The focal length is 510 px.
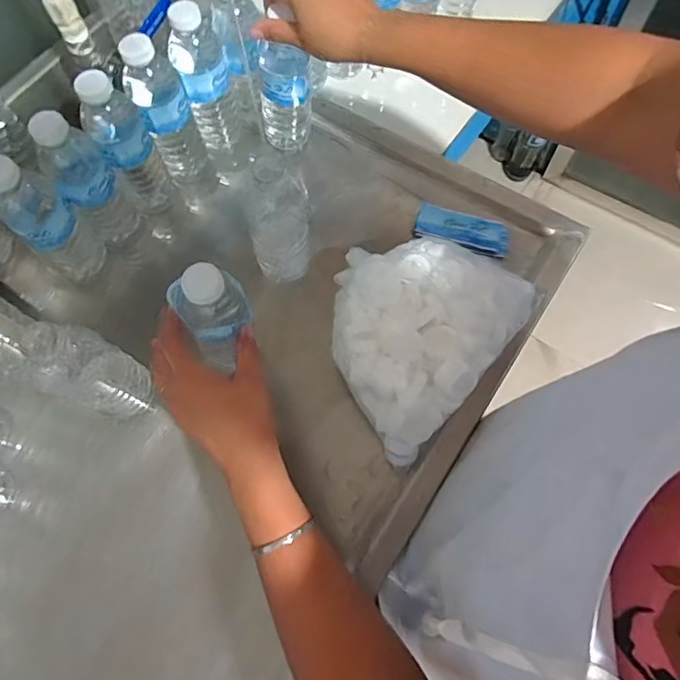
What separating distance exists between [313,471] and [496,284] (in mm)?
253

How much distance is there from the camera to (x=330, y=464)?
20.17 inches

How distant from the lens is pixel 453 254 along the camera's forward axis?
0.463 m

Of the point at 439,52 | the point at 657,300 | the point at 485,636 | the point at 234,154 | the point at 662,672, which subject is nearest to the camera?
the point at 662,672

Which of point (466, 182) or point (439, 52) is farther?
point (466, 182)

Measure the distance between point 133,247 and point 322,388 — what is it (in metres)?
0.290

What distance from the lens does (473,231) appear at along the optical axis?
1.920 ft

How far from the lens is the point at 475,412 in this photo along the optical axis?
513 mm

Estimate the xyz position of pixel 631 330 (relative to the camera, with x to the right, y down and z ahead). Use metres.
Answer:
(0.891, -0.029, 1.576)

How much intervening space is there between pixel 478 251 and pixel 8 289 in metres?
0.553

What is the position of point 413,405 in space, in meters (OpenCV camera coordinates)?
(0.065, 0.058, 0.458)

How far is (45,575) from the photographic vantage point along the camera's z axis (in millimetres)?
527

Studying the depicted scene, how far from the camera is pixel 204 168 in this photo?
2.083 ft

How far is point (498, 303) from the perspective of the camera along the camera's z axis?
0.481 meters

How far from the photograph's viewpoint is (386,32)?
418 millimetres

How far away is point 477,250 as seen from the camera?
57.5 cm

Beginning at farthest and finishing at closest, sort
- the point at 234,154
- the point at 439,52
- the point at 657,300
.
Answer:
the point at 657,300 > the point at 234,154 > the point at 439,52

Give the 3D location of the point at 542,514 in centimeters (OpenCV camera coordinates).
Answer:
(10.6, 9.1, 27.1)

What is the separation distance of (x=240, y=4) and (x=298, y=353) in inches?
14.71

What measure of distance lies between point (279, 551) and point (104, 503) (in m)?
0.294

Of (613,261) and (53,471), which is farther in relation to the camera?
(613,261)

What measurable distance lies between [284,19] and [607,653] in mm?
518

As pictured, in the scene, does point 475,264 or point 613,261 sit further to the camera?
point 613,261
